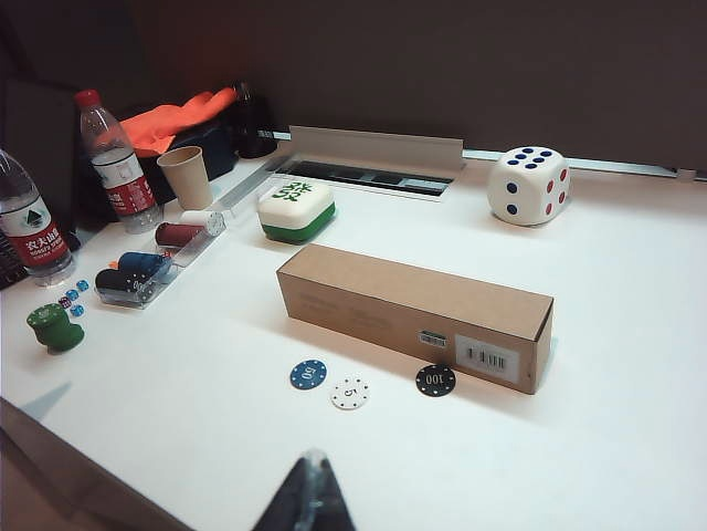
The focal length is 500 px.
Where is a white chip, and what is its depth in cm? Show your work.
Location: (349, 393)
Edges: (337, 407), (364, 380)
Apparent size = √((364 − 337)² + (407 − 380)²) = 38 px
Real size ≈ 3.8 cm
Distance = focal length × real size / apparent size = 500 × 3.8 / 38 = 50.0 cm
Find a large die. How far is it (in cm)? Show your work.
Location: (528, 187)
Edges: (487, 186), (570, 186)
Apparent size = 570 − 487 = 83 px
Real size ≈ 10.9 cm
Distance = focal length × real size / apparent size = 500 × 10.9 / 83 = 65.7 cm
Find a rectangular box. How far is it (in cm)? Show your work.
Location: (414, 312)
Edges: (404, 353), (422, 268)
Apparent size = √((422 − 404)² + (353 − 268)²) = 87 px
Real size ≈ 9.1 cm
Distance = focal length × real size / apparent size = 500 × 9.1 / 87 = 52.3 cm
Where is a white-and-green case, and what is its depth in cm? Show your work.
Location: (296, 211)
Edges: (257, 212), (335, 212)
Apparent size = 335 − 257 = 78 px
Real size ≈ 11.6 cm
Distance = focal length × real size / apparent size = 500 × 11.6 / 78 = 74.4 cm
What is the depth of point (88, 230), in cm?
87.2
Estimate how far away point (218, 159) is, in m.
0.964
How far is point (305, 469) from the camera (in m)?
0.436
